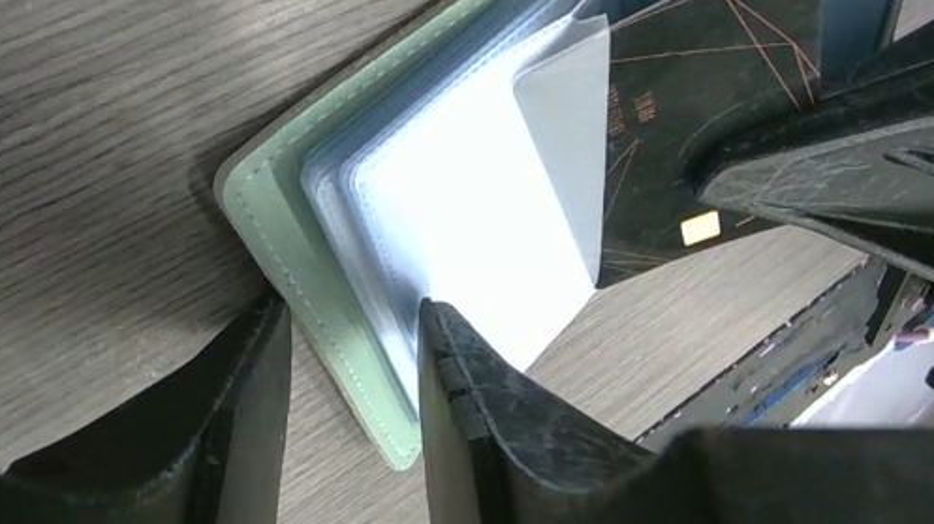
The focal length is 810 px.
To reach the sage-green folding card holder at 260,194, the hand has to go left.
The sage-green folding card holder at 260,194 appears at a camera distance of thirteen centimetres.
